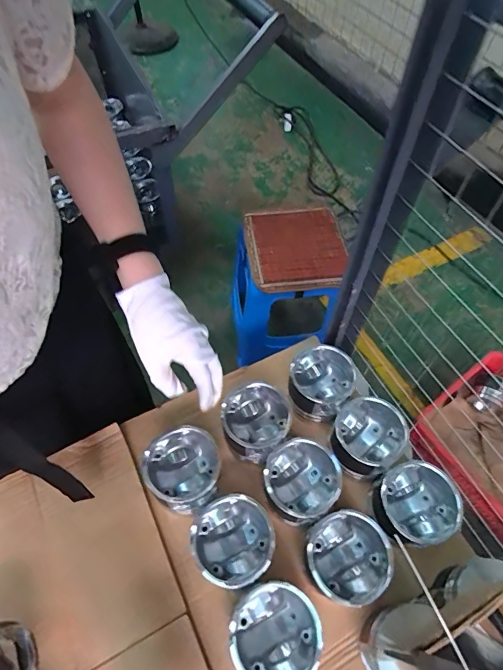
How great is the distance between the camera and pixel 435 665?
399 millimetres

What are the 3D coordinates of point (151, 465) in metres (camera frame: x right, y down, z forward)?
(-0.152, 0.199, 0.605)

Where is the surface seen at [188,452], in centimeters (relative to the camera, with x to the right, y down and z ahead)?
(-10.3, 19.1, 64.6)

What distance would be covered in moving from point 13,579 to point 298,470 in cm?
45.6

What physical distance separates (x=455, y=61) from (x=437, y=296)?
1.443 metres

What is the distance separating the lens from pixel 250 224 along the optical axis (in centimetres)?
117.6

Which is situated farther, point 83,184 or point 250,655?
point 250,655

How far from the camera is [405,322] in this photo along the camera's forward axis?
5.353ft

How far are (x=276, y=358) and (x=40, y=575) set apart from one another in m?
0.516

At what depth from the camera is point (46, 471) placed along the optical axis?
509 mm

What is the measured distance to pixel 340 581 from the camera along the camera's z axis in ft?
1.789

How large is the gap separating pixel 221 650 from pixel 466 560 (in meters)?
0.387

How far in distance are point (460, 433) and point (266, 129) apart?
187.9 cm

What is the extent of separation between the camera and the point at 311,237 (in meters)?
1.164

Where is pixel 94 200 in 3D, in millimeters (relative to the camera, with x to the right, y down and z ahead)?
(-163, -140, 415)

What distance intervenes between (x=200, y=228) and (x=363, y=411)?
4.286ft

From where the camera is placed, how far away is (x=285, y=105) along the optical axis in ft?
7.808

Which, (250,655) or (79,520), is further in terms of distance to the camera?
(79,520)

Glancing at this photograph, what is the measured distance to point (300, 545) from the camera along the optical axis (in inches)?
24.14

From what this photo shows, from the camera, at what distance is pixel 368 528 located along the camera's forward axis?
585 millimetres

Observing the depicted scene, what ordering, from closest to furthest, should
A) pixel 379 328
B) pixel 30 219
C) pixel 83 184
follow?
pixel 30 219 → pixel 83 184 → pixel 379 328

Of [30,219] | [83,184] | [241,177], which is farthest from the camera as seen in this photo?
[241,177]

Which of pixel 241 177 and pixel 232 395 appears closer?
pixel 232 395
